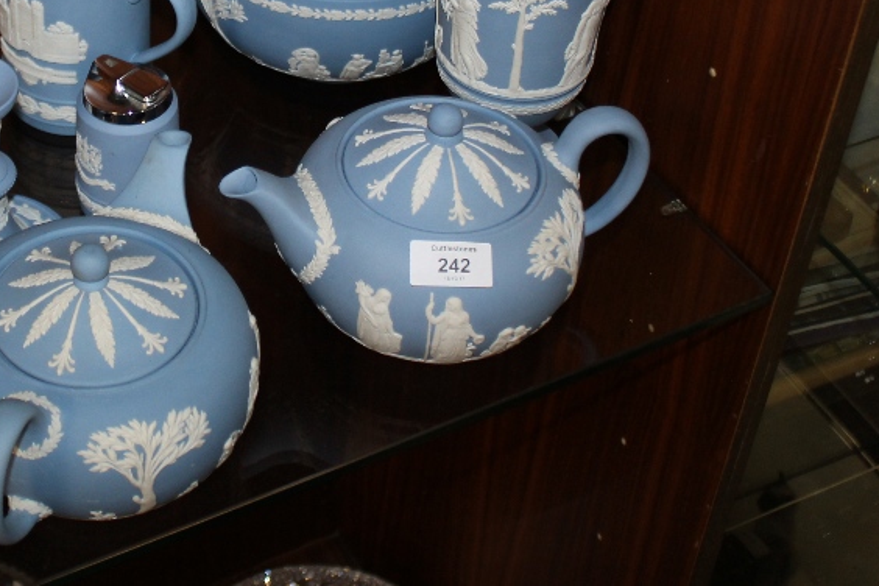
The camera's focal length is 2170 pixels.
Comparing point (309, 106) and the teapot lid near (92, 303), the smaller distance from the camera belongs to the teapot lid near (92, 303).
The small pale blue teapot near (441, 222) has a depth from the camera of 38.5 in.
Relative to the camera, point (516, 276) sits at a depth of 38.6 in.
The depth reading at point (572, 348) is 41.2 in.
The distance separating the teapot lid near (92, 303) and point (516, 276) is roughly 7.8 in.
